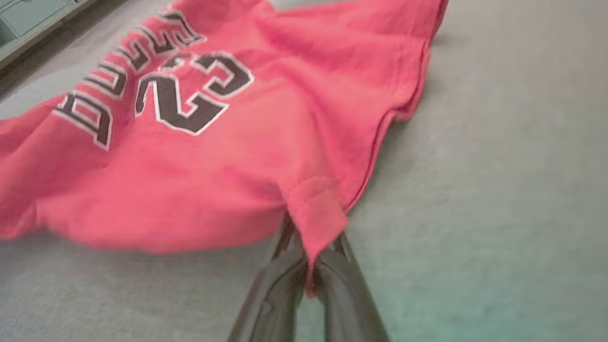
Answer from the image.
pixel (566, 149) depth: 150 mm
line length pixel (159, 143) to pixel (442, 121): 180 mm
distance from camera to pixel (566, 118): 162 mm
